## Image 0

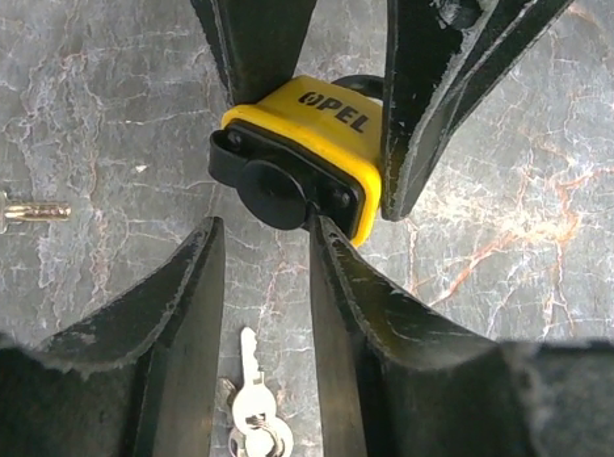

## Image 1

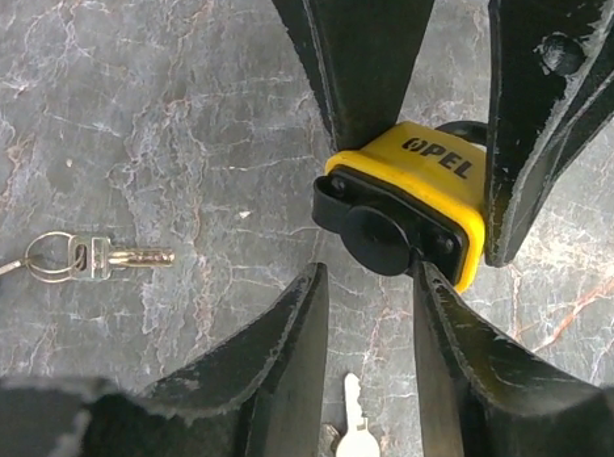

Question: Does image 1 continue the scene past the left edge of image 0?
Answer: Yes

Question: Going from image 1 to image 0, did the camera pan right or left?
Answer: Right

